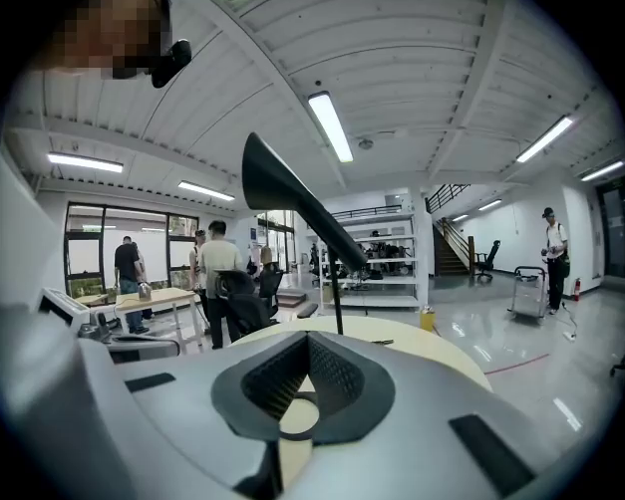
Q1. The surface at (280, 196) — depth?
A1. 0.24 m.

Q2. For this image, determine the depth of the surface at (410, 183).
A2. 2.96 m.

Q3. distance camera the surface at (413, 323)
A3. 2.11 m.

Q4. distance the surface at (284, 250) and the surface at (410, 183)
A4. 4.76 m.

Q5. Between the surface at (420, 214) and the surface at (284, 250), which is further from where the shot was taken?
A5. The surface at (284, 250).

